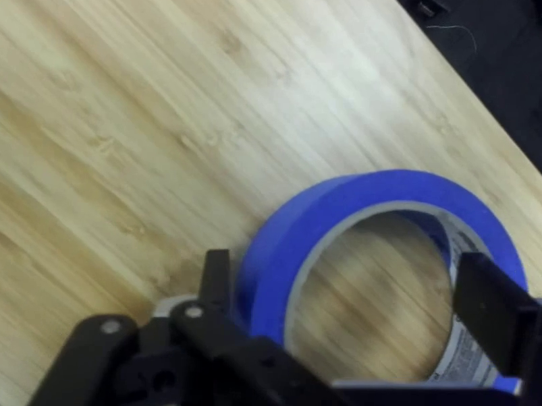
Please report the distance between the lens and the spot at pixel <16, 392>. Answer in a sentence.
The picture puts the spot at pixel <16, 392> at a depth of 152 mm.

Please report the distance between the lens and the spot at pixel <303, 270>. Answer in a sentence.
The picture puts the spot at pixel <303, 270> at a depth of 156 mm.

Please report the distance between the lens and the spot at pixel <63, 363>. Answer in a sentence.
The picture puts the spot at pixel <63, 363> at a depth of 97 mm.

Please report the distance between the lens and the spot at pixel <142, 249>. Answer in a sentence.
The picture puts the spot at pixel <142, 249> at a depth of 163 mm.

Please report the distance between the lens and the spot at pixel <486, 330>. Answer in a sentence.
The picture puts the spot at pixel <486, 330> at a depth of 146 mm.

